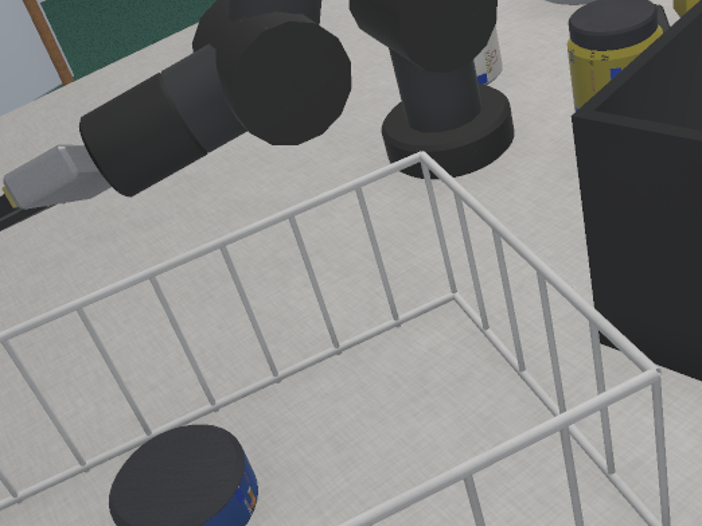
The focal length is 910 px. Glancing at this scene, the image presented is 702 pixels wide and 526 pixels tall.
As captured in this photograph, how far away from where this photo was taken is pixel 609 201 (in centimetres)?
50.9

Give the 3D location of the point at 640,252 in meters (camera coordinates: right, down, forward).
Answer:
(0.165, -0.006, 0.515)

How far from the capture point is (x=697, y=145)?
44.6cm

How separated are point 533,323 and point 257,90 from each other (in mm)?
246

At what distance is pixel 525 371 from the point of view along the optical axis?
57.7 cm

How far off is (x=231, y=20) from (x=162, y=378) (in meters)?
0.26

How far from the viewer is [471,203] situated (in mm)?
528

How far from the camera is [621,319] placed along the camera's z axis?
56.1cm

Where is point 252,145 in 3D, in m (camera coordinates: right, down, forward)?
(-0.101, -0.119, 0.929)

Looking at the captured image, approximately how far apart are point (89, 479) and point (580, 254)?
0.38 metres

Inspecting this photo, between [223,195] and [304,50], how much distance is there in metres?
0.27

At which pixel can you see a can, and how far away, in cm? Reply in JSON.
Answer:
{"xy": [183, 495], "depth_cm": 52.9}

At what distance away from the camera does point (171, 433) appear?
57.2 cm

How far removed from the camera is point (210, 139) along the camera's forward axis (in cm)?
65.1

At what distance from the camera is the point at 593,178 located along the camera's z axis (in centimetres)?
50.7
